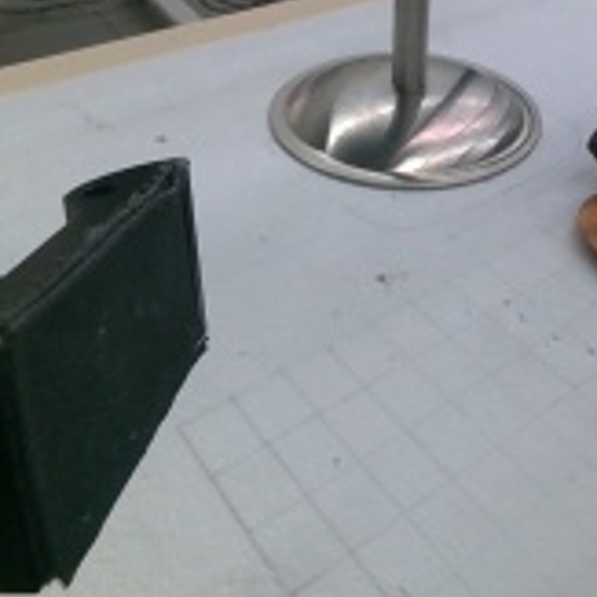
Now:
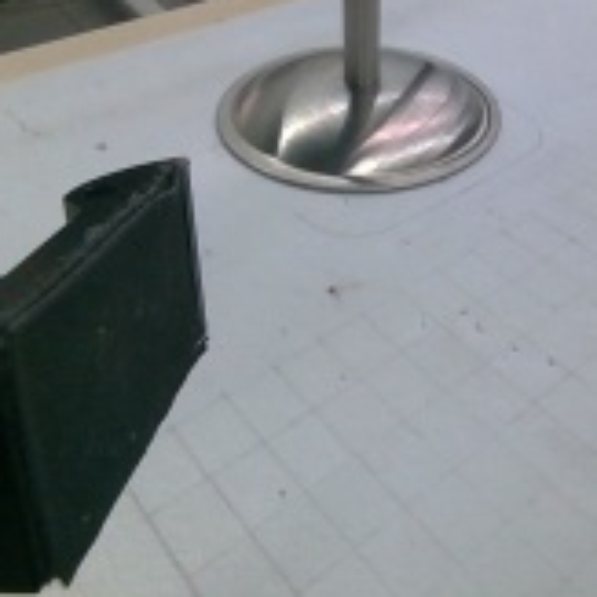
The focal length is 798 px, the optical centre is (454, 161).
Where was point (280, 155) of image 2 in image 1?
[330, 152]
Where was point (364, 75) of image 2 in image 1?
[411, 78]
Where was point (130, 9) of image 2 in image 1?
[169, 18]
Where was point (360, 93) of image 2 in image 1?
[407, 95]
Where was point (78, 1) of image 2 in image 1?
[120, 11]
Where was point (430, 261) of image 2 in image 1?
[474, 254]
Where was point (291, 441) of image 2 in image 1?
[344, 414]
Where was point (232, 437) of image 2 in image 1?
[289, 408]
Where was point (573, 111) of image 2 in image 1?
out of view
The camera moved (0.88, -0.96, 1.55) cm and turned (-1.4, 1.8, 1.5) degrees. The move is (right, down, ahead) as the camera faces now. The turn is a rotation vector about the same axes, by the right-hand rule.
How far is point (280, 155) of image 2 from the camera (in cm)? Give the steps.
Match in image 1: (330, 152)
Lens distortion: small
Without the rotation = (330, 152) rotated by (1.4, -1.8, -1.5) degrees = (304, 136)
Disparity in x = 304 - 280 = 24 px
Pixels from centre = 304 - 454 = -150 px
Depth = (focal length * move right - pixels from centre * move ahead) / disparity = (798 * 0.88 - (-150) * 1.55) / 24 = (702.24 - (-232.5)) / 24 = 934.74 / 24 = 38.9 cm
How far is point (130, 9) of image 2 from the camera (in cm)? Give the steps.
Match in image 1: (169, 18)
Lens distortion: small
Without the rotation = (169, 18) rotated by (1.4, -1.8, -1.5) degrees = (135, 4)
Disparity in x = 135 - 130 = 5 px, too small to triangulate
Estimated depth: about 187.8 cm
